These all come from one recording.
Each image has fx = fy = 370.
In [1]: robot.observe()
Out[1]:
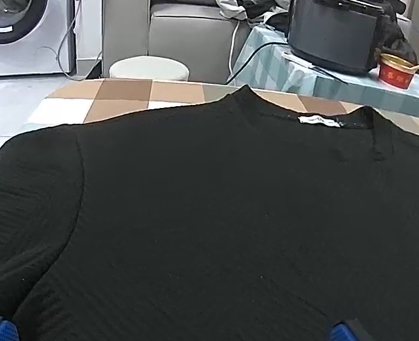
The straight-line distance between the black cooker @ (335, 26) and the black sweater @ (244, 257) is 0.892 m.
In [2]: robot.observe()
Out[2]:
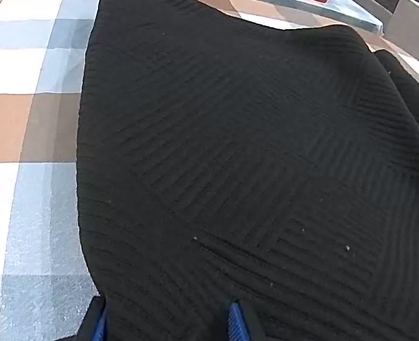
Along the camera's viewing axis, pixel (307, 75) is 0.256 m out.
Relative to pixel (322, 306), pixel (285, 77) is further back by 0.117 m.
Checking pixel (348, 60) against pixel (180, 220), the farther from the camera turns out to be pixel (348, 60).
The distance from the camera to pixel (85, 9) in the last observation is 0.331 m.
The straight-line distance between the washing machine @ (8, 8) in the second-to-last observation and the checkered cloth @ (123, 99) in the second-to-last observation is 1.593 m.
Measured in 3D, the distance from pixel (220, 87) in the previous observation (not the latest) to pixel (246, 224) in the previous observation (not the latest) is 0.287 m.
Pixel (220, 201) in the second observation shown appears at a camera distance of 0.148 m.
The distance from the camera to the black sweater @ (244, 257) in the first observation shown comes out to 0.242 m.
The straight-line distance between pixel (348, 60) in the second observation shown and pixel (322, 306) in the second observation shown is 0.208 m.
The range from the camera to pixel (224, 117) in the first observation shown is 0.401 m.
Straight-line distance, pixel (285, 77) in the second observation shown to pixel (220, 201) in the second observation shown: 0.127 m.
